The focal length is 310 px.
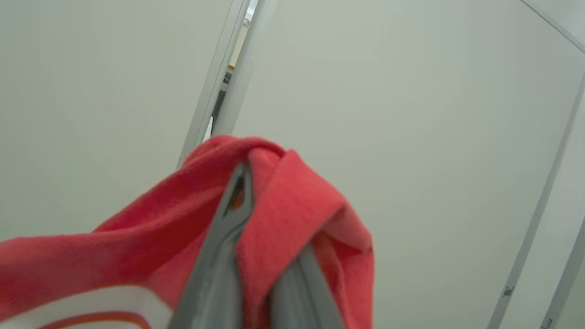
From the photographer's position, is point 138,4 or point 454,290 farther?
point 454,290

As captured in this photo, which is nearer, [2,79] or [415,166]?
[2,79]

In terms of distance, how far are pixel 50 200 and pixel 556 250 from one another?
1275 millimetres

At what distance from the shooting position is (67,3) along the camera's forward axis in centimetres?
40.0

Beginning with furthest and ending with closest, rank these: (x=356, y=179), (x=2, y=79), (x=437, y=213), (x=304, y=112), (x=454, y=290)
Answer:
(x=454, y=290), (x=437, y=213), (x=356, y=179), (x=304, y=112), (x=2, y=79)

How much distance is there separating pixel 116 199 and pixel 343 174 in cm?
45.6

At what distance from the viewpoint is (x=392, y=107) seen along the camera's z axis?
691 millimetres

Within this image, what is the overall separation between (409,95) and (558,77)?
548mm

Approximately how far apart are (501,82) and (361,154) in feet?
1.465

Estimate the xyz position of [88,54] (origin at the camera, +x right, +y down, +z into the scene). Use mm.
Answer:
(-315, -171, 426)

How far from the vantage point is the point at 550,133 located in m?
0.946

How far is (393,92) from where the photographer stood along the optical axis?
68.2cm

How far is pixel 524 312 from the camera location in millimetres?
975

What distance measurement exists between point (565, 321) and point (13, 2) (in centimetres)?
141.1

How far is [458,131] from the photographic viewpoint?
788mm

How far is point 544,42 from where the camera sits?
84.9 cm

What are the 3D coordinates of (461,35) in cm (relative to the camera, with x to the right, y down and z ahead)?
(38.9, -29.8, 72.2)

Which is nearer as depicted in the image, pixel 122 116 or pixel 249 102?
pixel 122 116

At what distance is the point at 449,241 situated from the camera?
2.854 feet

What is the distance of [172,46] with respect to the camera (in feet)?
1.571

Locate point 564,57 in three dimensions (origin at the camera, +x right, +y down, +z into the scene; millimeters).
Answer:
(774, -307, 900)

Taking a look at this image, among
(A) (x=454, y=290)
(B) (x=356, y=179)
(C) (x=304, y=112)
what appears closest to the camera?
(C) (x=304, y=112)

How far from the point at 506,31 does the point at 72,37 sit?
945mm
